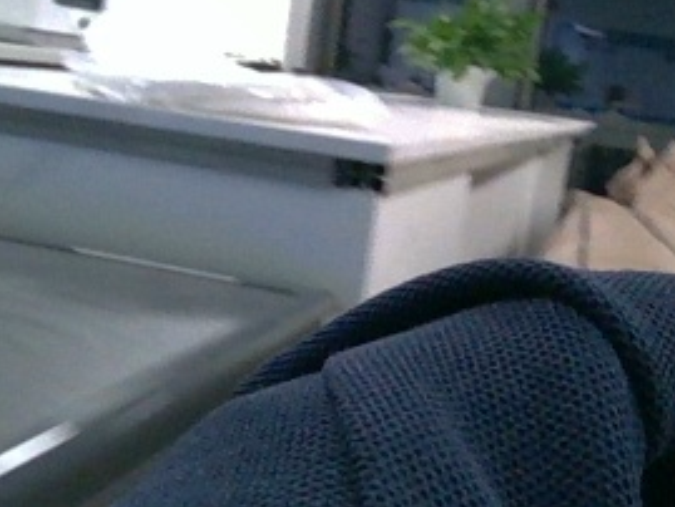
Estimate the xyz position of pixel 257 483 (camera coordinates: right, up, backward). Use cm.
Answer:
(-0.6, -1.6, -7.2)

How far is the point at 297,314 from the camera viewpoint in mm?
742

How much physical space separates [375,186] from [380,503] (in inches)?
29.21

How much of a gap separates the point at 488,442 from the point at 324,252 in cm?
75.0

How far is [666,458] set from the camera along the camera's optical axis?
0.088 meters

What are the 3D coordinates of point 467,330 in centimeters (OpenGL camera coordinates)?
(1.1, -0.6, -8.1)

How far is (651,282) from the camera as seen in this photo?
87mm

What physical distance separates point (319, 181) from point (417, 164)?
117 millimetres

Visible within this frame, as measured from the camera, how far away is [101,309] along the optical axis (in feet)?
2.213

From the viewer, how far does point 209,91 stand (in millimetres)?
849

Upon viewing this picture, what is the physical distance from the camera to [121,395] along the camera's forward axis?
50.5cm

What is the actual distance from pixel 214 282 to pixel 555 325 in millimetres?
746

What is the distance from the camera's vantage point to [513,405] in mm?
75

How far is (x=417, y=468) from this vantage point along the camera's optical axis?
2.75 inches

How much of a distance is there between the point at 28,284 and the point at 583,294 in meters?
0.691

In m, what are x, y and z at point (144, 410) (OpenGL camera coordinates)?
(-0.094, -0.077, -0.495)

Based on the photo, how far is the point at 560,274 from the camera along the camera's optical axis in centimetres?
8.2
